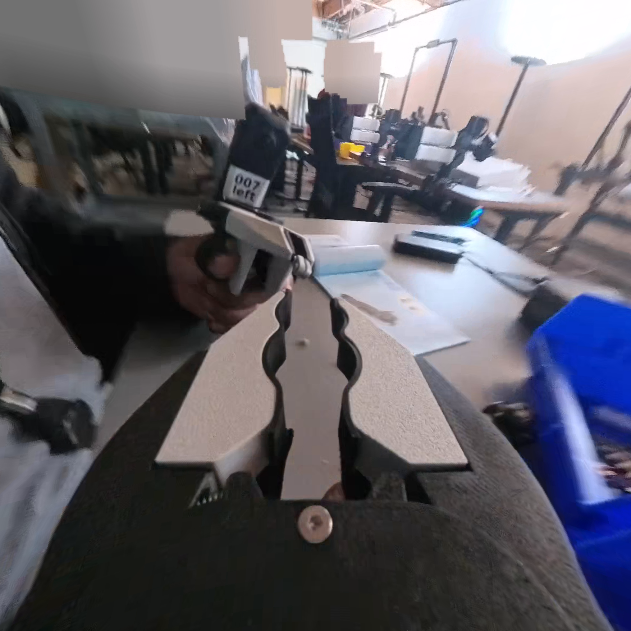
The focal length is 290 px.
Is point x=474, y=276 farther from the camera than the open instruction booklet at x=374, y=297, or is it the other way around? Answer: point x=474, y=276
depth from camera for point x=139, y=420 Answer: 72 millimetres
What depth would a depth sensor at the camera report for point x=577, y=109? Answer: 3287 millimetres
I want to know how far point x=85, y=160 is from the camera. Answer: 1920 millimetres
distance from camera to point x=272, y=210? Answer: 3470 millimetres
How far does point x=128, y=404 lie from the point of view of this shot? Answer: 231 millimetres
How far off is point x=75, y=310 from whoever took this picture? Answer: 295 millimetres
